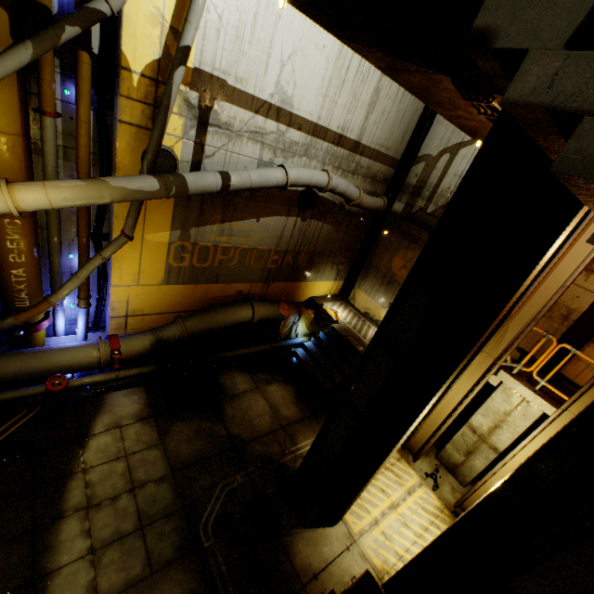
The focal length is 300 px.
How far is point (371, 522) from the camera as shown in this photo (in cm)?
691

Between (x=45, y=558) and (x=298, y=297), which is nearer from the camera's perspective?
(x=45, y=558)

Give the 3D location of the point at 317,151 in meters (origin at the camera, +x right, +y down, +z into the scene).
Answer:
(0.65, -4.51, 9.22)

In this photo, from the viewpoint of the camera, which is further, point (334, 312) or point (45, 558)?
point (334, 312)

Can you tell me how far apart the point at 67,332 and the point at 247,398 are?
5465 millimetres

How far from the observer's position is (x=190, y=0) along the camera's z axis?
546 cm

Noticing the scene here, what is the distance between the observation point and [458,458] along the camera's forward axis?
8.68 metres

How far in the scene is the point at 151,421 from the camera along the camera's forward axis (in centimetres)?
724

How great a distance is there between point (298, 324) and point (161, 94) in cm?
809

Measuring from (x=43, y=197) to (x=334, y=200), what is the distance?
8.23 meters

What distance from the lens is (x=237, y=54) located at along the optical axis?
21.8 ft

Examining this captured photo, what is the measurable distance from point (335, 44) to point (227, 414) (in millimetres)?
10198

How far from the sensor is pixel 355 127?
951 cm

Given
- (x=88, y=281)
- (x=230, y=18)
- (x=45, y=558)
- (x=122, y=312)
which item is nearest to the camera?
(x=45, y=558)

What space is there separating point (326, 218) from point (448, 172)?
14.7 feet

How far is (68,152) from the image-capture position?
6328 millimetres

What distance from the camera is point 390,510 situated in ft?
24.0

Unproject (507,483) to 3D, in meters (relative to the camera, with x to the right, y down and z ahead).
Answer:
(2.78, 2.46, 3.93)

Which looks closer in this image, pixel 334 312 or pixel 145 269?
pixel 145 269

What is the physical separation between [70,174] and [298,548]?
9.30 metres

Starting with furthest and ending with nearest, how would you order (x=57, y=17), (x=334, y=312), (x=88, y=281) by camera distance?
(x=334, y=312) → (x=88, y=281) → (x=57, y=17)

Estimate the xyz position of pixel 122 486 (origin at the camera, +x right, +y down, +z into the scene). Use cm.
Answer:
(-347, 379, 593)

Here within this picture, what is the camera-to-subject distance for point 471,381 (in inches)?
300
